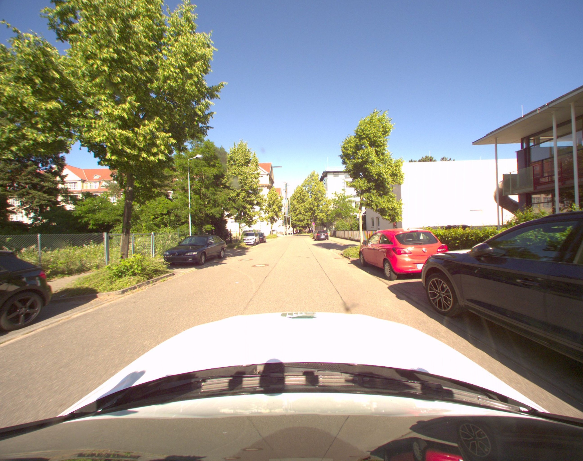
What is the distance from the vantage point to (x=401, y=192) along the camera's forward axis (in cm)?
2364

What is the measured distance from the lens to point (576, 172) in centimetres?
992

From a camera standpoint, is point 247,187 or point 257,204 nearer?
point 247,187

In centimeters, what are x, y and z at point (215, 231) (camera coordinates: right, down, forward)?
(-897, 21, 2455)

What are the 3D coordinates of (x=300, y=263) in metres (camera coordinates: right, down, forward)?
(0.24, 1.53, 9.88)

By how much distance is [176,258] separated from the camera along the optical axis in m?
9.92

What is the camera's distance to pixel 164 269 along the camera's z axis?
789cm

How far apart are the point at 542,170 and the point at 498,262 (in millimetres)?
14531

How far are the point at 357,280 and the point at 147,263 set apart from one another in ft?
23.1

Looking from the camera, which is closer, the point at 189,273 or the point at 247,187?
the point at 189,273

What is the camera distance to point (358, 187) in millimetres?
11684

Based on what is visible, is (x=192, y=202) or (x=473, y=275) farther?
(x=192, y=202)

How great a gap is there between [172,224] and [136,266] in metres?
13.4

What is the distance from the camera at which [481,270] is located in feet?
9.60

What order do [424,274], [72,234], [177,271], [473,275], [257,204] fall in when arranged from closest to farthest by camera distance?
[473,275] → [424,274] → [177,271] → [72,234] → [257,204]

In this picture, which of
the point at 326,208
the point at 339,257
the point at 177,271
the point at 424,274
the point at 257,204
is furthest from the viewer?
the point at 326,208

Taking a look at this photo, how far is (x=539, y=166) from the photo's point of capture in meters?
12.0

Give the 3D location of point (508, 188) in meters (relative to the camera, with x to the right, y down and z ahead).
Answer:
(13.42, -2.53, 13.76)

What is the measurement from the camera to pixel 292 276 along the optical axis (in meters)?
7.17

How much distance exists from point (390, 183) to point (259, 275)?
314 inches

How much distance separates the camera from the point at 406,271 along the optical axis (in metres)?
5.95

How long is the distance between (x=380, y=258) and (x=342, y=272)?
138cm

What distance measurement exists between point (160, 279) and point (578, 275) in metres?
9.02
